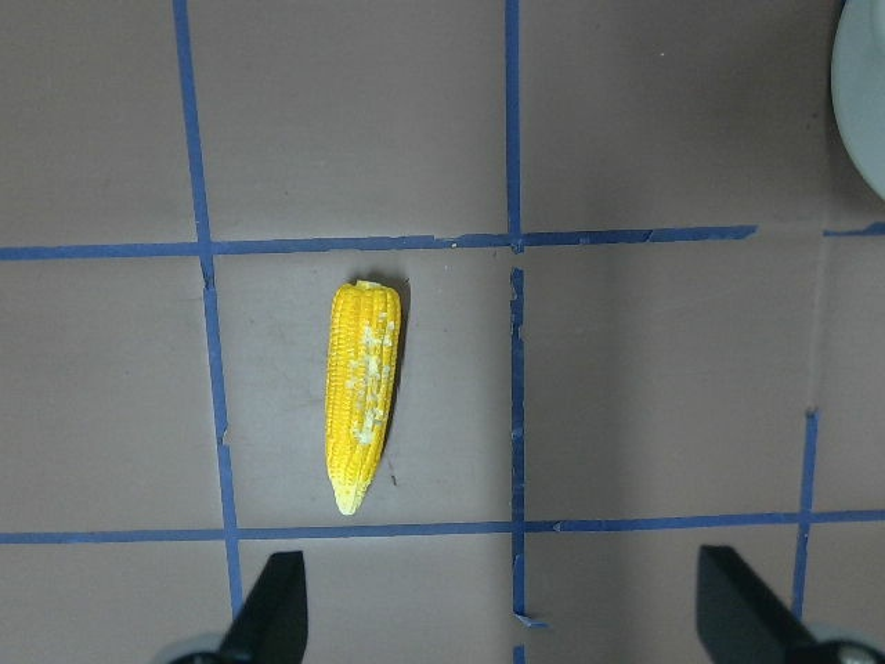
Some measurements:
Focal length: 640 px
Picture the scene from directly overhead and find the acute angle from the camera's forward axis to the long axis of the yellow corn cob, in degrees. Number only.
5

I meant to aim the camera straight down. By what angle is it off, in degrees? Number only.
11

